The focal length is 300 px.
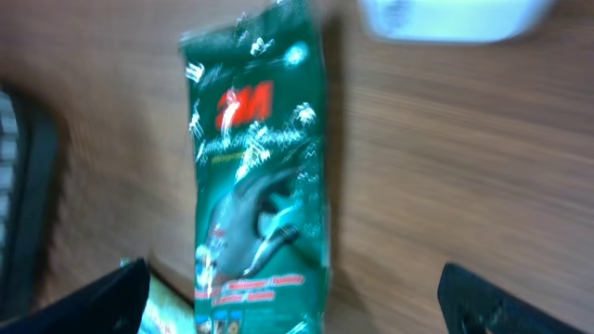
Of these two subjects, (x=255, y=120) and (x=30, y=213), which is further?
(x=30, y=213)

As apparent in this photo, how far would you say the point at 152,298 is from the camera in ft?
0.964

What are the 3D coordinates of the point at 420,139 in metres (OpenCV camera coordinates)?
(0.093, -0.019, 0.221)

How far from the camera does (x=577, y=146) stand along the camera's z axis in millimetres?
186

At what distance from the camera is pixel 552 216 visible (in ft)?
0.629

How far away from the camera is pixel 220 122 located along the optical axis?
26.0 centimetres

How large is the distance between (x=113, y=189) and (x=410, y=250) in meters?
0.322

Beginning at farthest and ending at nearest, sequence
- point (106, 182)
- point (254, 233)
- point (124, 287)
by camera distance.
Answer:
point (106, 182) → point (254, 233) → point (124, 287)

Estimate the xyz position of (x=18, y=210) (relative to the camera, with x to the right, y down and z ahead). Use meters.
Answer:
(-0.336, 0.054, 0.362)

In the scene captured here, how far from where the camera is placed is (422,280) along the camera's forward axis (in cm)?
22.2

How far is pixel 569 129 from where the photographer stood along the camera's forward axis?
0.615 feet

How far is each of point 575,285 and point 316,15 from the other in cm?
26.2

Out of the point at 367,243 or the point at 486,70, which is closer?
the point at 486,70

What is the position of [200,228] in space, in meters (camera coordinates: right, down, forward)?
(-0.081, 0.054, 0.259)

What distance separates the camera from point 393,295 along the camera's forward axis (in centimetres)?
23.0

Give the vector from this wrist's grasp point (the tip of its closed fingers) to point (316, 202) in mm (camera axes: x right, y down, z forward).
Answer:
(18, -7, 138)

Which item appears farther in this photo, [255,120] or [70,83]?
[70,83]

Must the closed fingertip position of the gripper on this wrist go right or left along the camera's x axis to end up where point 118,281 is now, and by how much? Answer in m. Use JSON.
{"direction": "left", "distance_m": 0.046}

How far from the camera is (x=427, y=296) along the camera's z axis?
8.71 inches

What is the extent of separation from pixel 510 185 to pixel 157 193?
12.43 inches

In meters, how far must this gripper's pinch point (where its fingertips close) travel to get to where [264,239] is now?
0.163

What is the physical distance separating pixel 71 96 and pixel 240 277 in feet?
1.040

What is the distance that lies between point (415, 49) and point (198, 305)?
0.892 ft

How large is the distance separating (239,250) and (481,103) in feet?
0.701

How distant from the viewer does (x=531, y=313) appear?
0.207ft

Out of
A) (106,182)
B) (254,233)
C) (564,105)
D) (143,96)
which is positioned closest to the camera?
(564,105)

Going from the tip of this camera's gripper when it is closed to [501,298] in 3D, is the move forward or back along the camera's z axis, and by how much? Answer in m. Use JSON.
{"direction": "back", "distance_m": 0.026}
